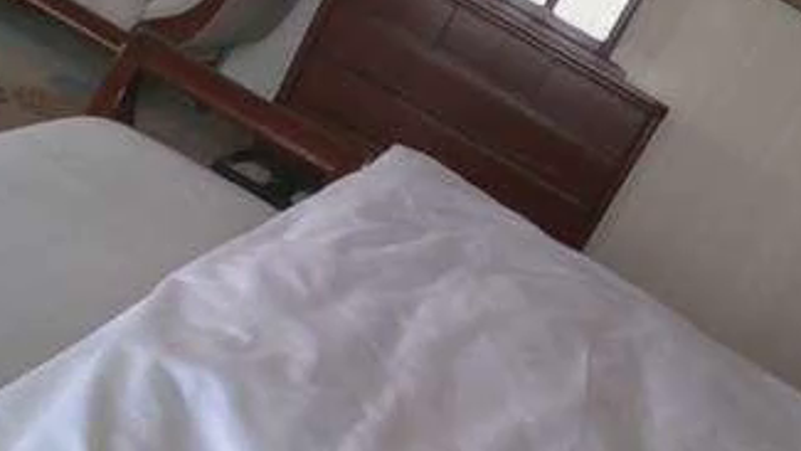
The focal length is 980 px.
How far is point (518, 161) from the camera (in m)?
3.197
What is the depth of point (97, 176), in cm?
141.7
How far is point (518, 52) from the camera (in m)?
3.110
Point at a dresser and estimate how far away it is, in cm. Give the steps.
Pixel: (420, 60)
Opposite edges: (318, 12), (625, 175)
Size in pixels = sqrt((625 - 318)^2 + (175 - 12)^2) = 348 px
Actual size ≈ 112.5 cm
Distance = focal length * actual size / size in pixels = 980 * 112.5 / 348 = 316.8 cm
